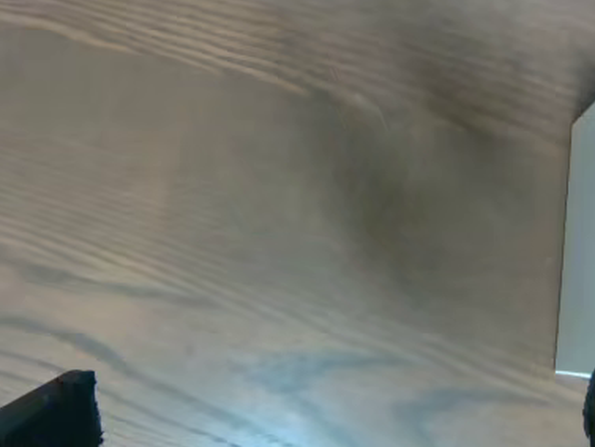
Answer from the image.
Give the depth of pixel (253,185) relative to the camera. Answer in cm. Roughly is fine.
40 centimetres
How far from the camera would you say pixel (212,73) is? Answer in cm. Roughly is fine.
43 centimetres
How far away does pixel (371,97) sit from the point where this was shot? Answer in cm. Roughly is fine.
41 centimetres
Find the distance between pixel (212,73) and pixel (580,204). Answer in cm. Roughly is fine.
30 centimetres
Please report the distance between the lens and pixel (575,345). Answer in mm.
323 millimetres
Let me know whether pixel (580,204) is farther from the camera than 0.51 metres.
no
